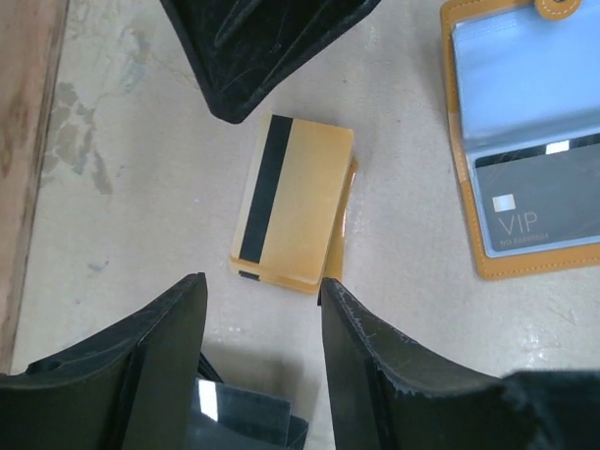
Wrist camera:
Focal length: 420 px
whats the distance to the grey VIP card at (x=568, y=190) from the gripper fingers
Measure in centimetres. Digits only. 18.4
